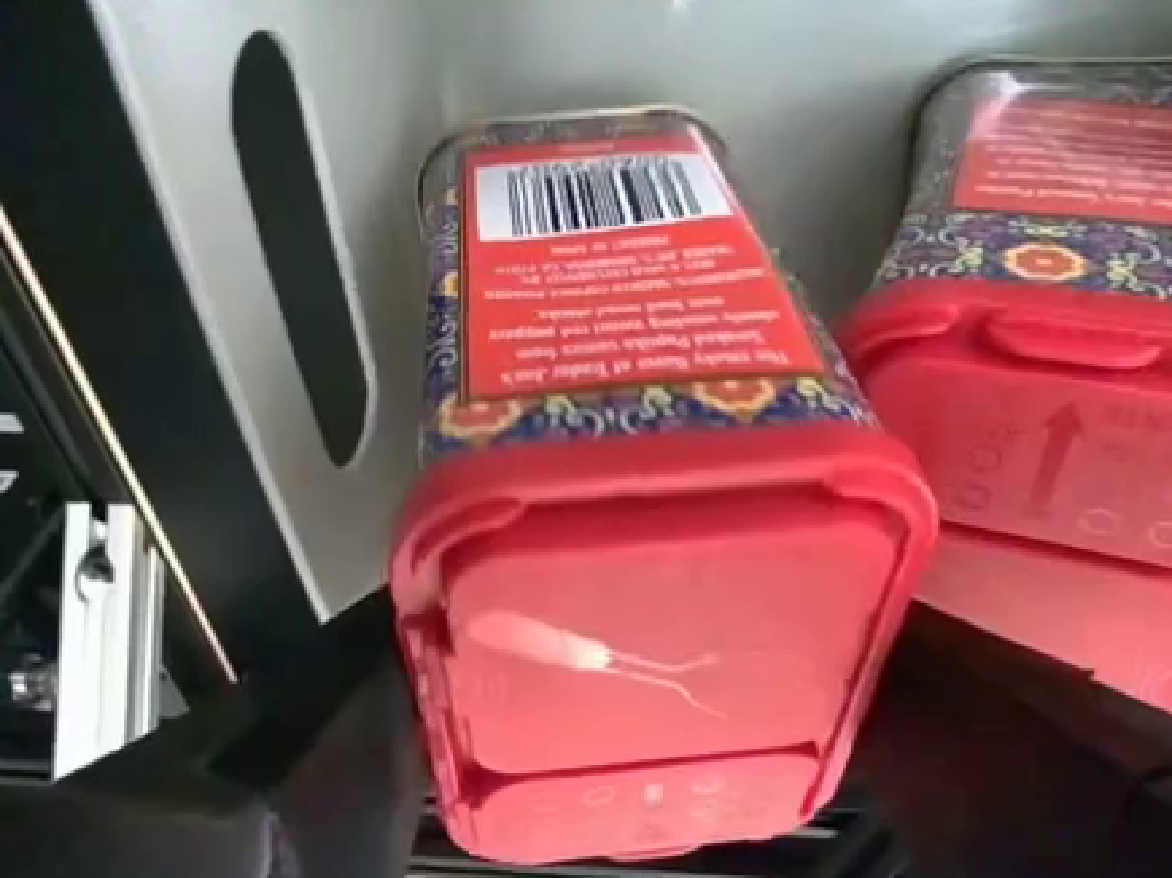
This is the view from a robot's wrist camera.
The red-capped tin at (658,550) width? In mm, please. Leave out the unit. 42
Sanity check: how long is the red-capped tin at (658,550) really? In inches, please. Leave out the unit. 3.7
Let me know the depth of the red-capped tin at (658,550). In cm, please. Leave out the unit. 7.3
